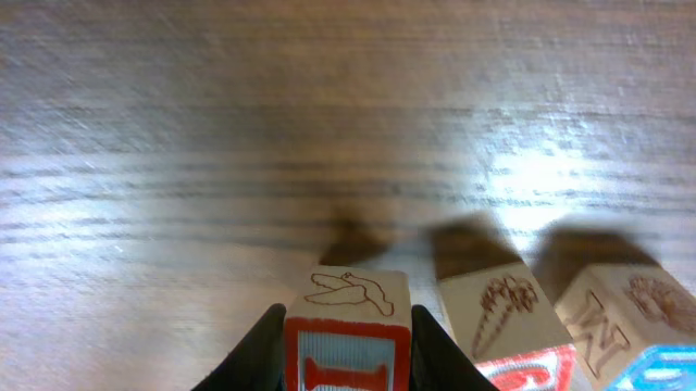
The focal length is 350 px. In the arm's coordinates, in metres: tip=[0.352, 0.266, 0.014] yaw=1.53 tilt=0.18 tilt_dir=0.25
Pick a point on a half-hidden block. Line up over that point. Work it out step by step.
Half-hidden block: pixel (346, 331)
Going straight down, the gripper lands at: (344, 323)
Error right in the picture: about -0.001 m
Error up in the picture: about 0.013 m (measured parallel to the ground, though from here the point appears below the landing spot)
Picture right, in the arm's axes = (cos(yaw), sin(yaw)) = (cos(1.53), sin(1.53)) = (0.041, 0.999)
Picture up, in the arm's axes = (-sin(yaw), cos(yaw)) = (-0.999, 0.041)
Move = error right * picture right + error up * picture up = -0.001 * (0.041, 0.999) + 0.013 * (-0.999, 0.041) = (-0.013, 0.000) m
New position = tip + move = (0.352, 0.266) + (-0.013, 0.000) = (0.339, 0.266) m
Length of the move = sqrt((-0.013)^2 + 0.000^2) = 0.013 m
Already lined up (within 0.02 m)? 0.013 < 0.02, so yes
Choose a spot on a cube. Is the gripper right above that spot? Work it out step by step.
Cube: pixel (513, 338)
Going straight down, the gripper lands at: (344, 323)
Error right in the picture: about 0.047 m
Error up in the picture: about -0.007 m
Picture right, in the arm's axes = (cos(yaw), sin(yaw)) = (cos(1.53), sin(1.53)) = (0.041, 0.999)
Picture up, in the arm's axes = (-sin(yaw), cos(yaw)) = (-0.999, 0.041)
Move = error right * picture right + error up * picture up = 0.047 * (0.041, 0.999) + (-0.007) * (-0.999, 0.041) = (0.009, 0.047) m
New position = tip + move = (0.352, 0.266) + (0.009, 0.047) = (0.361, 0.313) m
Length of the move = sqrt(0.009^2 + 0.047^2) = 0.048 m
Lined up (within 0.02 m)? 0.048 >= 0.02, so no
